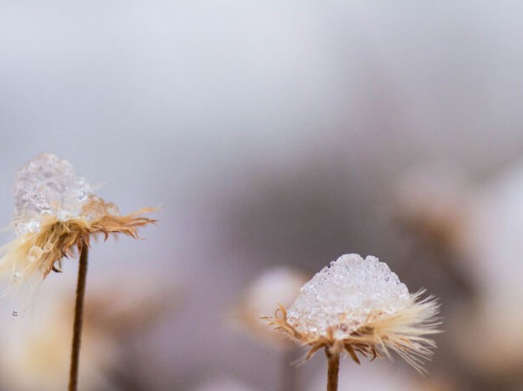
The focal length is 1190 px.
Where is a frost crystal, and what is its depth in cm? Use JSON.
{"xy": [347, 296], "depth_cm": 10.4}
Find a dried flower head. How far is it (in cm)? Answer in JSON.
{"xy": [51, 223], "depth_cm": 10.5}
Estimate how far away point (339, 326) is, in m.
0.101
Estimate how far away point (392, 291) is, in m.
0.104
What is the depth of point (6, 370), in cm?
18.9
